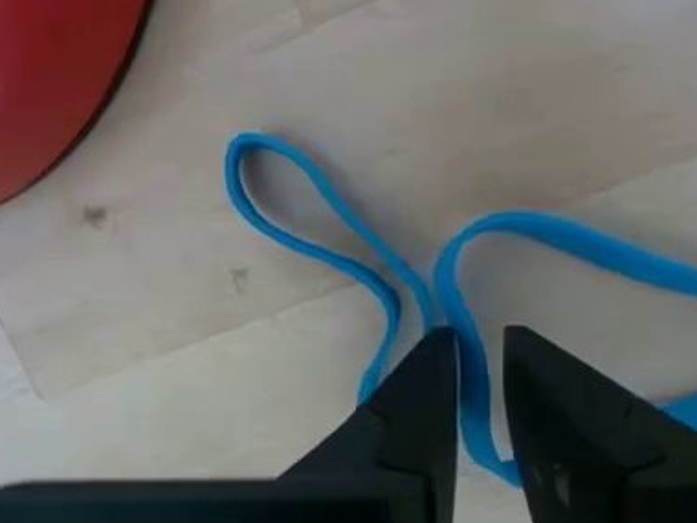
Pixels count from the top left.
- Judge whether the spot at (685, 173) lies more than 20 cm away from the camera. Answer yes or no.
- No.
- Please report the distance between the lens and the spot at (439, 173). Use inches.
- Close to 4.1 in.
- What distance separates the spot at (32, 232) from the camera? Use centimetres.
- I'd estimate 13.2 cm.
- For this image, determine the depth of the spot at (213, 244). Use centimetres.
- It's about 12.1 cm away.
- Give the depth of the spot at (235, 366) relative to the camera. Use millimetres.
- 127 mm.
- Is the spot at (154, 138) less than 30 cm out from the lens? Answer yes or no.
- Yes.
